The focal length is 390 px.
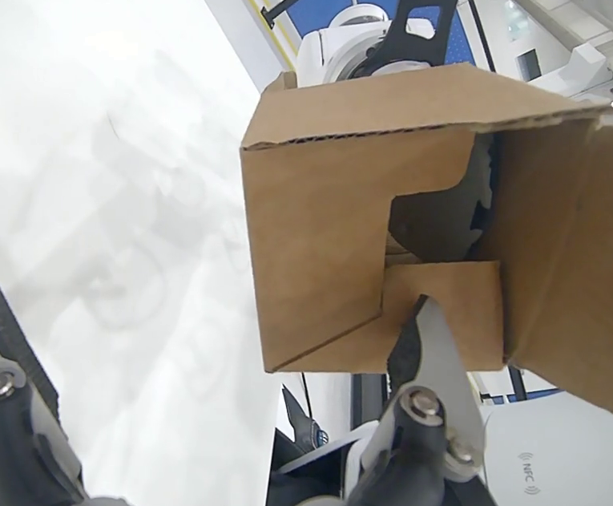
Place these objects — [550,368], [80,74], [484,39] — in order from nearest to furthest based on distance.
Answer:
[550,368] < [80,74] < [484,39]

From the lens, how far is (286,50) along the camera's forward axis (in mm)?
3033

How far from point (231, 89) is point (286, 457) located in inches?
28.44

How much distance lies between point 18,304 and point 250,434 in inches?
9.54

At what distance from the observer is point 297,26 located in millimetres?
2908

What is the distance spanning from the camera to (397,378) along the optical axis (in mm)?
108

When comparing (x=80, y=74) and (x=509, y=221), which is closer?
(x=509, y=221)

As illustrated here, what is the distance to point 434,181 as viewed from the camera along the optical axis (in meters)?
0.105

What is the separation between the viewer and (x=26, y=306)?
0.186 meters

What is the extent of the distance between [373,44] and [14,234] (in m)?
0.249

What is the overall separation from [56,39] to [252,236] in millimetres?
284

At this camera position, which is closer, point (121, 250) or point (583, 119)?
point (583, 119)

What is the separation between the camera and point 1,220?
18.7 centimetres

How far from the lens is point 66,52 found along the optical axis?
0.271 m

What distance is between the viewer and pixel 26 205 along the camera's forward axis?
0.669ft

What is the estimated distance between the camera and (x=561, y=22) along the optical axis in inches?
208.20

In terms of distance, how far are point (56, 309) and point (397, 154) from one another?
20.5 centimetres

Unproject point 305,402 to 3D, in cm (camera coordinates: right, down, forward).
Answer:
(0.1, 65.1, 166.6)

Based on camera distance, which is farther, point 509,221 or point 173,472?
point 173,472

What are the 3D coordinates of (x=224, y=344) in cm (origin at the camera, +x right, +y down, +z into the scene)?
(-7.5, 8.6, 35.0)

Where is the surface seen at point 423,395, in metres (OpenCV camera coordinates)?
(0.027, 0.033, 0.094)

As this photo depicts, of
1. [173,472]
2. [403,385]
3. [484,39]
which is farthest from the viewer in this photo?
[484,39]

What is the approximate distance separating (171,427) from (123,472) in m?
0.051
